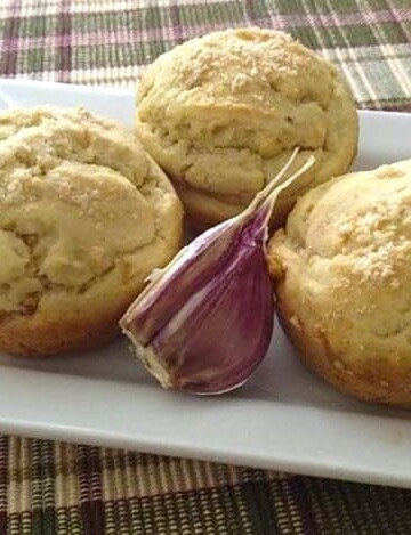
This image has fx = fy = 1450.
(1) What distance is there between the muffin at [243, 119] and the spot at [396, 103]?
A) 2.5 in
B) 5.1 in
C) 1.2 in
Solution: B
(2) What distance is there between the spot at [94, 164] and the garlic clove at [211, 304]?
A) 2.2 in
B) 1.1 in
C) 4.6 in
D) 9.3 in
Solution: A
(3) What distance is there between the spot at [293, 90] and the spot at [119, 415]?
A) 4.4 in
B) 11.6 in
C) 7.2 in
Solution: A
